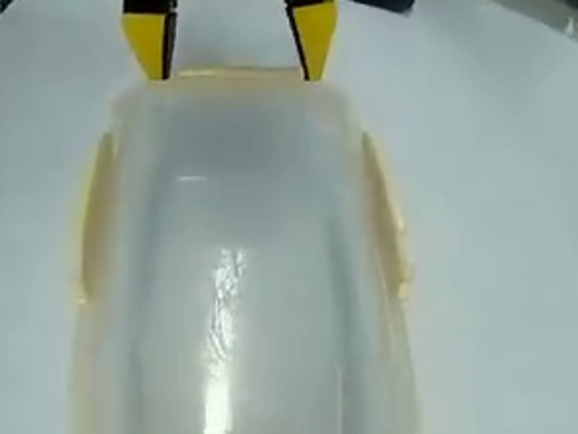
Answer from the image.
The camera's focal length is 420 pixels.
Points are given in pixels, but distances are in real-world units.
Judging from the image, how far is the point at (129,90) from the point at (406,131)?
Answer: 206 millimeters
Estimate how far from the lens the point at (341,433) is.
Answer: 162 millimeters
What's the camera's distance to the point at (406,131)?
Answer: 299 millimeters
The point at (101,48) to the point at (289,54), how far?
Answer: 163 millimeters
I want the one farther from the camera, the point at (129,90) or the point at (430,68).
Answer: the point at (430,68)
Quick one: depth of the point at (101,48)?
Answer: 325 millimeters
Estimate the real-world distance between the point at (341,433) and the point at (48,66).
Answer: 358 millimeters
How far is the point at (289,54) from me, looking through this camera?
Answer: 334 millimeters
